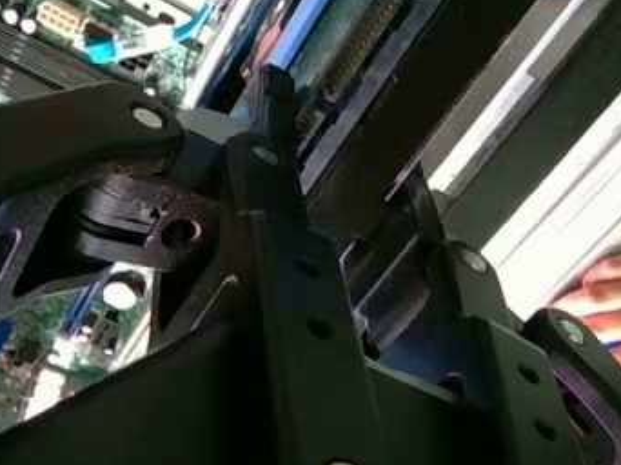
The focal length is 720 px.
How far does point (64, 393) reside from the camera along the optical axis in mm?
466

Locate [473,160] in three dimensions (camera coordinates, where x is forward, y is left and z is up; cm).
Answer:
(22.2, -5.0, 2.2)

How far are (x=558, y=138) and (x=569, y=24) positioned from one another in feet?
0.108

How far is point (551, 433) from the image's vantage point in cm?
9.0

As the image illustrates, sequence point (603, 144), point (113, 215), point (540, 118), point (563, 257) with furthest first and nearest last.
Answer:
point (563, 257), point (603, 144), point (540, 118), point (113, 215)

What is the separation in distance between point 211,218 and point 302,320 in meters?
0.037

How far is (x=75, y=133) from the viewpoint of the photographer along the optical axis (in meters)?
0.096

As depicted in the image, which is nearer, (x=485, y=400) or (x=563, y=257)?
(x=485, y=400)

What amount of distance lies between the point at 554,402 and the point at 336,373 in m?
0.033

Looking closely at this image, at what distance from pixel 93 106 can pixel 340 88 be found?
0.056m

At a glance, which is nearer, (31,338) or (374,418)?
(374,418)

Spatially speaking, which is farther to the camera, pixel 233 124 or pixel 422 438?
pixel 233 124

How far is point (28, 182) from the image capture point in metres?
0.085

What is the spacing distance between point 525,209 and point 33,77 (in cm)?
29.0

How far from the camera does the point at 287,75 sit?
0.154 meters

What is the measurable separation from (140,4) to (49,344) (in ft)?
0.771

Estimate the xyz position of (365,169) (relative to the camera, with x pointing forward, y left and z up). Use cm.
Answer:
(14.4, -1.1, 1.3)

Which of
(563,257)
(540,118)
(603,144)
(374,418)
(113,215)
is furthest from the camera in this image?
(563,257)

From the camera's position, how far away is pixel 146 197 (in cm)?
10.8

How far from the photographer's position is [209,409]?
7.6cm

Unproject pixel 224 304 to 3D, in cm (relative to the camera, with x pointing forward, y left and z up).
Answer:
(9.5, 1.1, -0.9)

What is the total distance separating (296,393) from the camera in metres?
0.073

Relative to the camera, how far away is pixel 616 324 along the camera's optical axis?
17.23 inches
